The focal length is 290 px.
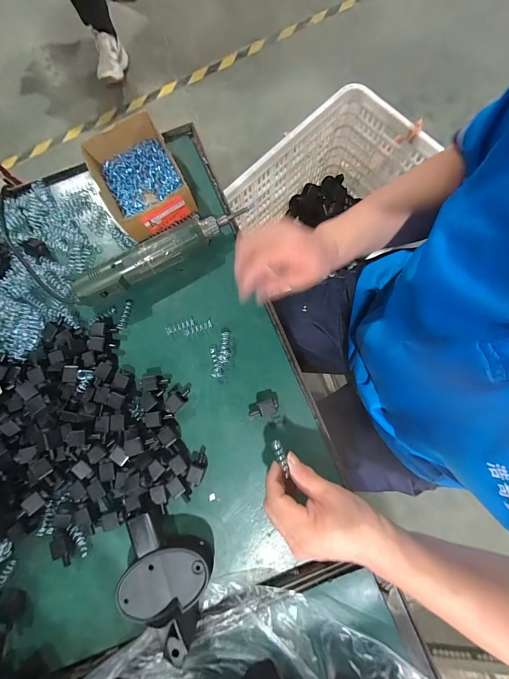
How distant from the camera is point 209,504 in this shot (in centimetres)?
36.5

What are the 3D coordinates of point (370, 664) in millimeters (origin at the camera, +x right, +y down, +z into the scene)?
(128, 359, 325)

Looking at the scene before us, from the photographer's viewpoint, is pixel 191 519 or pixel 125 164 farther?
pixel 125 164

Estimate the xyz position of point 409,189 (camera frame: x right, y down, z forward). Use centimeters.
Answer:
(17.9, -17.4, 34.1)

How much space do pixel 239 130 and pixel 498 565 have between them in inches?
74.57

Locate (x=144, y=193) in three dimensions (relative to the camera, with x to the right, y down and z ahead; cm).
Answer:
(-16.4, -21.6, 43.6)

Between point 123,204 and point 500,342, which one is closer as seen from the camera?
point 500,342

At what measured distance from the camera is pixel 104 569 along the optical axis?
0.359 m

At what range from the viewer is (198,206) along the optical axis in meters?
0.427

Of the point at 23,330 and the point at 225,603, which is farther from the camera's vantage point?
the point at 23,330

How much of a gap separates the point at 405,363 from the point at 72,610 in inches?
18.96

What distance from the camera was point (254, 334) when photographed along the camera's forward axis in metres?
0.392

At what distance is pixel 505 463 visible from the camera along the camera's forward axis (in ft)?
0.694

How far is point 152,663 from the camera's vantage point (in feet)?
1.071

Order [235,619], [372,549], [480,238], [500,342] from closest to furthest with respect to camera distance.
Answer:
[500,342]
[480,238]
[372,549]
[235,619]

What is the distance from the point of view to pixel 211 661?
1.067 ft

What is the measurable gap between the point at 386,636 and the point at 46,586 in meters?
0.397

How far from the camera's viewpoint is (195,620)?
0.337m

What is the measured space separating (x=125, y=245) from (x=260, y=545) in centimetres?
43.8

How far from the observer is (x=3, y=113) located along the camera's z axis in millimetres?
1387

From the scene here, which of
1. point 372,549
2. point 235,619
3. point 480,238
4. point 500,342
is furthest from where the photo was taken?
point 235,619

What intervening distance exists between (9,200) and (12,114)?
1.508 meters

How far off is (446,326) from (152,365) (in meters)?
0.338
